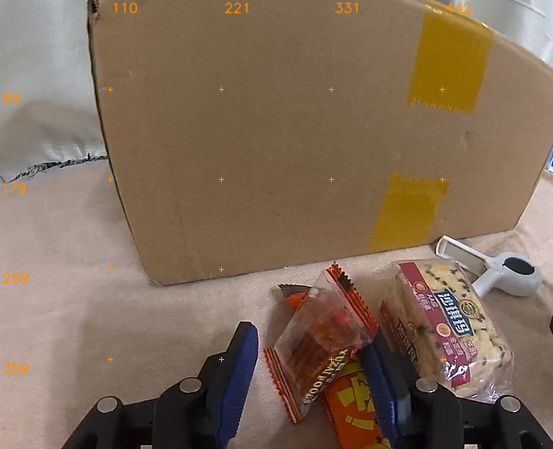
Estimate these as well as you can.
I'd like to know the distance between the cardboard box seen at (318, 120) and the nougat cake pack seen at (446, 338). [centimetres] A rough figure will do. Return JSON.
{"result_cm": 11}

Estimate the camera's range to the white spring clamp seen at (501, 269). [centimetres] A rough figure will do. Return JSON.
{"result_cm": 16}

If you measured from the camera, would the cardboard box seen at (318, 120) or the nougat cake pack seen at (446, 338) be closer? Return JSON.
{"result": "nougat cake pack"}

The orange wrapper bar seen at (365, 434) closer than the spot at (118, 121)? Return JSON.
{"result": true}

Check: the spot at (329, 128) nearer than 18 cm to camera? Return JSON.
{"result": true}

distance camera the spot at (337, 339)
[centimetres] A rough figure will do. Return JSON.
{"result_cm": 10}

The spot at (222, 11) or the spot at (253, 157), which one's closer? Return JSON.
{"result": "spot at (222, 11)"}

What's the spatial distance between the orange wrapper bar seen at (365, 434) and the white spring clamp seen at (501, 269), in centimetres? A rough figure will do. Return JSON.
{"result_cm": 15}

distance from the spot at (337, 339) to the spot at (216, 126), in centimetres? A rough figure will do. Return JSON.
{"result_cm": 10}

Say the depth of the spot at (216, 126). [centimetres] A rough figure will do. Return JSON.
{"result_cm": 12}

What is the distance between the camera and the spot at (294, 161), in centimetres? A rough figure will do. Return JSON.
{"result_cm": 13}

